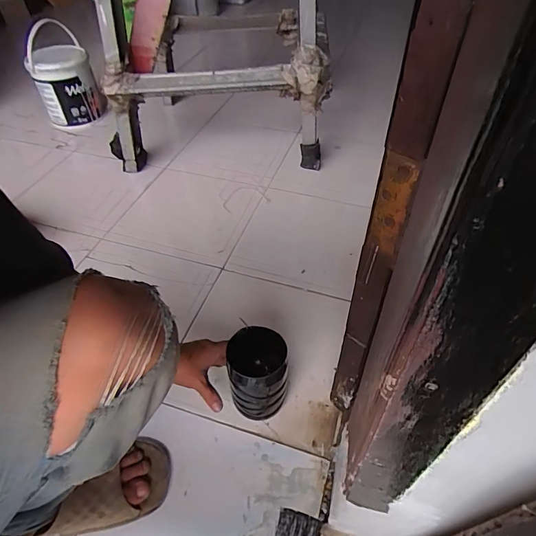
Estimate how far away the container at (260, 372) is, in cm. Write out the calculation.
Opposite edges: (256, 325), (256, 420)
Real size ≈ 13.6 cm
Size in pixels = 420 − 325 = 95 px
Focal length ≈ 390 px
Depth = focal length × real size / size in pixels = 390 × 13.6 / 95 = 55.8 cm
